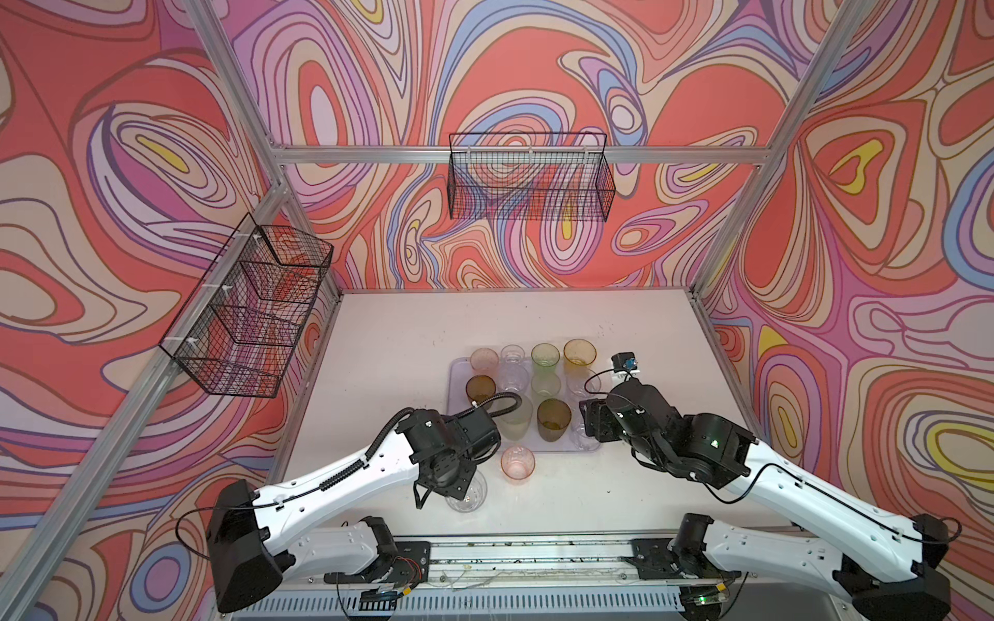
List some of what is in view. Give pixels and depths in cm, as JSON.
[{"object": "yellow plastic cup", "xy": [579, 355], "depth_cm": 102.4}, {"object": "bright green cup", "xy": [545, 356], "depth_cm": 103.1}, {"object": "peach cup", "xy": [485, 360], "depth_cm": 99.2}, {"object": "clear cup", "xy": [578, 375], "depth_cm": 99.2}, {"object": "small clear cup", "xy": [512, 356], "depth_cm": 104.6}]
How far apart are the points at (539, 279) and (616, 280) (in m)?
0.255
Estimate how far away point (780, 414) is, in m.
0.914
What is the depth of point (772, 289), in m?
0.927
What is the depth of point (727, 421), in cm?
49.3
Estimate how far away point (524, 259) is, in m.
1.188
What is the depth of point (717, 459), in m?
0.459
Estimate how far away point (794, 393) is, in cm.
86.8
